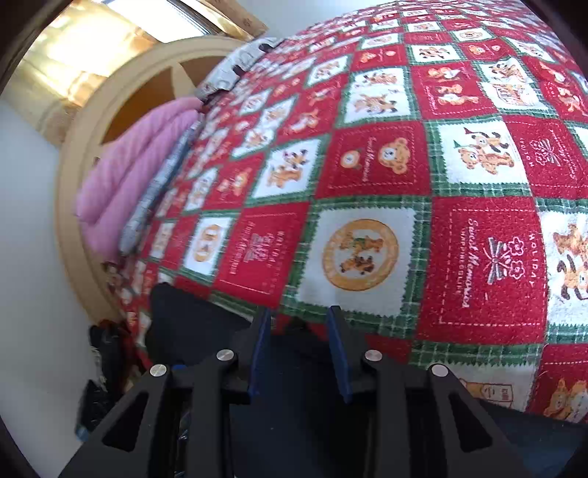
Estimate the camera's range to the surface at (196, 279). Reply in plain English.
24.0 centimeters from the camera.
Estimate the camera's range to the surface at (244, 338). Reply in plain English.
9.3 centimeters from the camera.
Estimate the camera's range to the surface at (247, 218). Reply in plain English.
22.1 centimeters from the camera.
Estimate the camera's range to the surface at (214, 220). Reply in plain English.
26.4 centimeters from the camera.
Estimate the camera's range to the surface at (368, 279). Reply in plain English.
13.0 centimeters from the camera.
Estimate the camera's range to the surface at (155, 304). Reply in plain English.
23.2 centimeters from the camera.
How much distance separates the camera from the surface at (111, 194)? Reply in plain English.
About 42.3 centimeters from the camera.
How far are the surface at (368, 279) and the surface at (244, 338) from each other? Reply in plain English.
approx 7.9 centimeters
